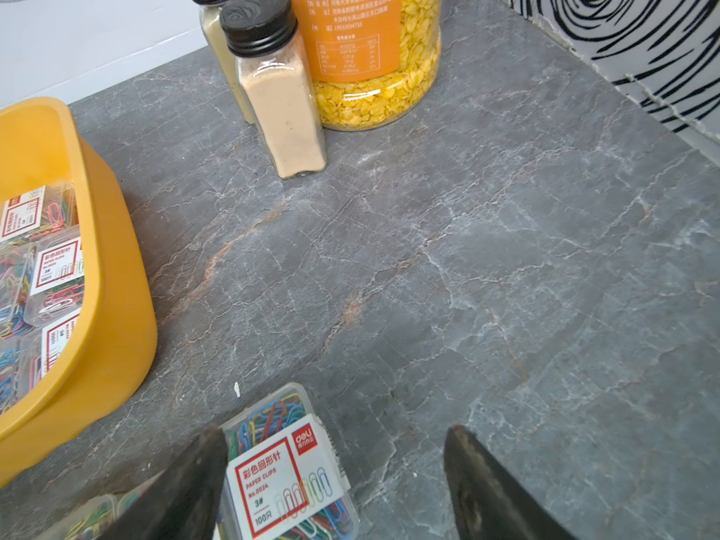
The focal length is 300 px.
Q1. distance camera the jar @ (375, 69)
Answer in a sentence.
A1. The distance between the camera and the jar @ (375, 69) comes out to 0.216 meters.

Q2. distance camera the surface at (27, 489)
Answer in a sentence.
A2. The distance between the camera and the surface at (27, 489) comes out to 0.167 meters.

Q3. distance camera the surface at (333, 435)
Answer in a sentence.
A3. The distance between the camera and the surface at (333, 435) comes out to 0.167 meters.

Q4. distance camera the surface at (546, 197)
Answer in a sentence.
A4. The distance between the camera and the surface at (546, 197) comes out to 0.218 meters.

